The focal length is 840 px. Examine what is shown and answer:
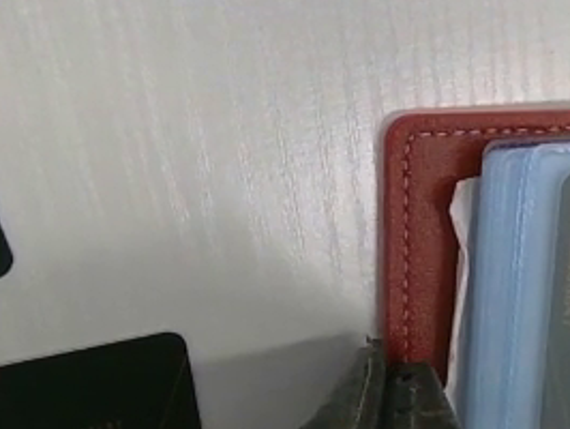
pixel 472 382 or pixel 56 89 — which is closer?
pixel 56 89

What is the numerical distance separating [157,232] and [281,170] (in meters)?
0.022

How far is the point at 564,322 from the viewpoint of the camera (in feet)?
0.480

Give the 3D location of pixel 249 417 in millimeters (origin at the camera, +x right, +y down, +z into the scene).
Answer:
(-6, 35, 147)

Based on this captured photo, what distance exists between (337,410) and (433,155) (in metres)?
0.050

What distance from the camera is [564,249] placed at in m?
0.143

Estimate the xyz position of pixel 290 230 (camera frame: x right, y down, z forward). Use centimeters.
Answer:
(0.1, 0.3, 14.0)

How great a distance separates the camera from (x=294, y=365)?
0.481 ft

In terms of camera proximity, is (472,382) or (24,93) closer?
(24,93)

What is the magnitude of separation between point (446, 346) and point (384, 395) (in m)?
0.031

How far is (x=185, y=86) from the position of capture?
0.428 feet

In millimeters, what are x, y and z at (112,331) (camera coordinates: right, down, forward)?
(-26, 18, 137)

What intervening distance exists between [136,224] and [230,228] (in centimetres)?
1.4

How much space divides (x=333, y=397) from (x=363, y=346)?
30mm

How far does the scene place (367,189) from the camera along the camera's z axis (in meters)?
0.142

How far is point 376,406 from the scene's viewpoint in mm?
115

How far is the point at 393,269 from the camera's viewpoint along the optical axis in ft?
0.476

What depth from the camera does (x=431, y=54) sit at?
138 mm

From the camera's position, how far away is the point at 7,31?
0.123 meters

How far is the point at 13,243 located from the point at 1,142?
15mm
